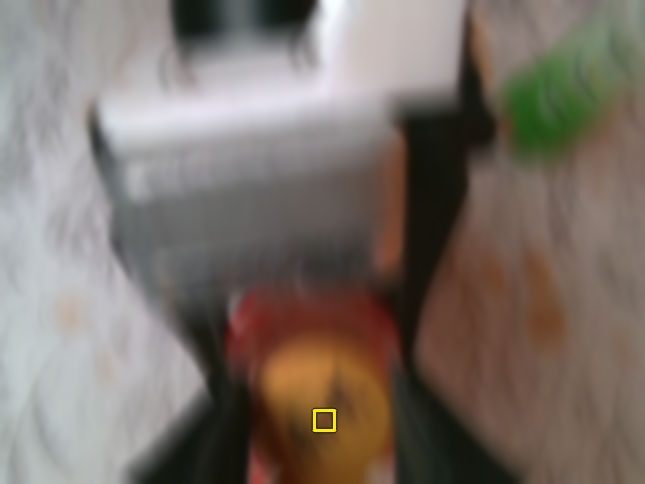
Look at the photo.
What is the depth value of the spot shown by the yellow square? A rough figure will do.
0.09 m

